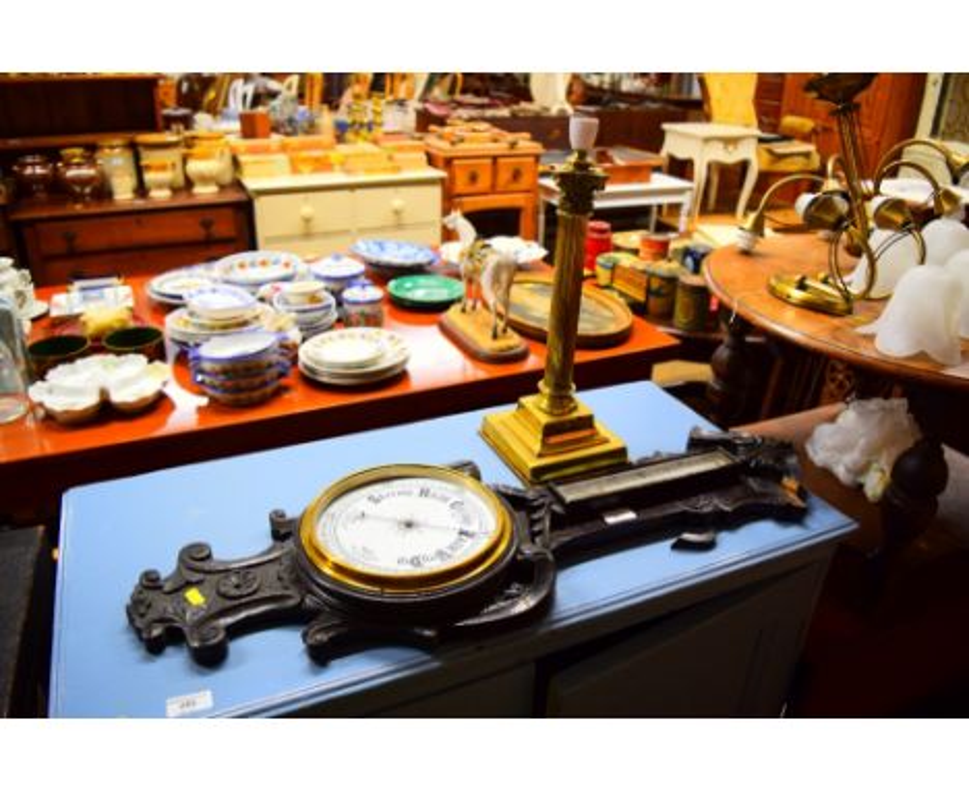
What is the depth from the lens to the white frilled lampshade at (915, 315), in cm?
103.5
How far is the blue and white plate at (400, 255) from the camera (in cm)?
236.2
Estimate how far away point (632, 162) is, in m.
4.184
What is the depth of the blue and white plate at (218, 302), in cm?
174.0
